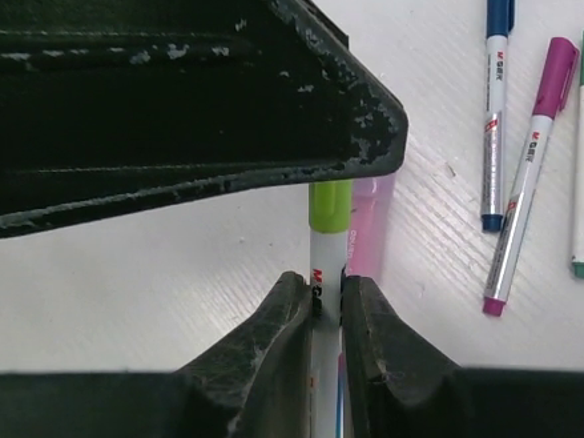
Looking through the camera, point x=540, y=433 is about 1.2 inches away.
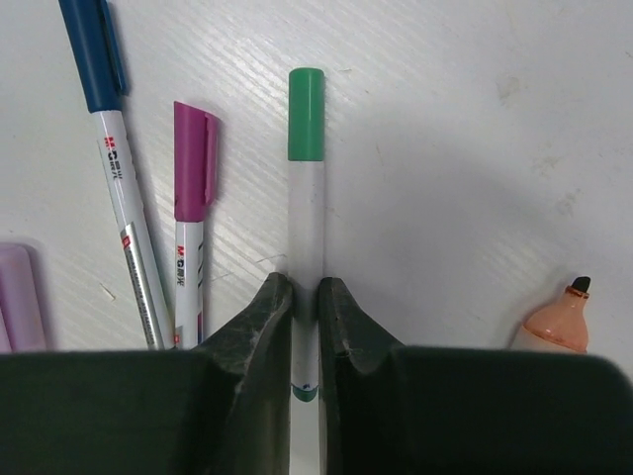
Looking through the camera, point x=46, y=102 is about 5.6 inches away.
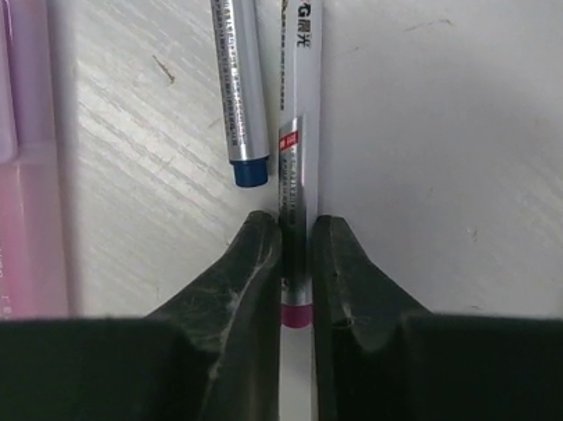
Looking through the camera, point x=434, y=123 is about 5.5 inches away.
